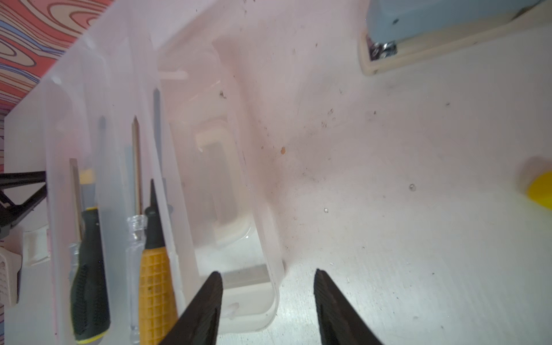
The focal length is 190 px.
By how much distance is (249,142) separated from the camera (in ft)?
0.79

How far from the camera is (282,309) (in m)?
0.21

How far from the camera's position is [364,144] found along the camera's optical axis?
18.9cm

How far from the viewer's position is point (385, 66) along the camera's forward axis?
180 millimetres

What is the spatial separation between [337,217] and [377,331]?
0.10 meters

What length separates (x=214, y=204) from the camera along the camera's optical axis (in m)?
0.25

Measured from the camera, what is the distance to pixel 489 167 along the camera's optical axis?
153mm

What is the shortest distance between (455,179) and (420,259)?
0.227 feet

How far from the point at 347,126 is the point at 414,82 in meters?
0.07

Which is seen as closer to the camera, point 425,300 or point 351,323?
point 351,323

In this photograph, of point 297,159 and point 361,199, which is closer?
point 361,199

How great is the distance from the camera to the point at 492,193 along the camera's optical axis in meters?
0.15

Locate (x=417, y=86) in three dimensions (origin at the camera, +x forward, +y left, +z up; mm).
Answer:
(175, -139, 73)

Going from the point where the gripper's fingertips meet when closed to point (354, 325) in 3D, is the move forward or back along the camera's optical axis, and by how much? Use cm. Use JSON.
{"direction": "back", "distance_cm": 3.3}

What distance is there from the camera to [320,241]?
19.8 centimetres

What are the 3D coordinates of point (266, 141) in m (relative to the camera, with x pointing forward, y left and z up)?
(0.231, -0.001, 0.034)

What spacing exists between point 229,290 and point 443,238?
22.3cm

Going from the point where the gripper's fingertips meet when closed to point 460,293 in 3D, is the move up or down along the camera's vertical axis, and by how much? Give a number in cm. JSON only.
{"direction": "down", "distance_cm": 4.0}

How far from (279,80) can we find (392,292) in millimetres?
232

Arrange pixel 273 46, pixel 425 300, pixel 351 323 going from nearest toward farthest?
1. pixel 351 323
2. pixel 425 300
3. pixel 273 46

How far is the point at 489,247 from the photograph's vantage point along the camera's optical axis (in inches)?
5.87

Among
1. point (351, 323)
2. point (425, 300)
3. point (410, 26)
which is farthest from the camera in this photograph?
point (425, 300)

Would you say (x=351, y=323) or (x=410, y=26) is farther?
(x=410, y=26)

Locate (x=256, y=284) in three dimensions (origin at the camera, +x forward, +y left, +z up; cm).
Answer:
(22.3, 1.0, -12.2)

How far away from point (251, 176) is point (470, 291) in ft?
0.70

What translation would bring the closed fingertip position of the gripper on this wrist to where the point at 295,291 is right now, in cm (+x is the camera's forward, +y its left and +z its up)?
(11.1, -3.3, -6.9)

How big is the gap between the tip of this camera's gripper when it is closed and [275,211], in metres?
0.13
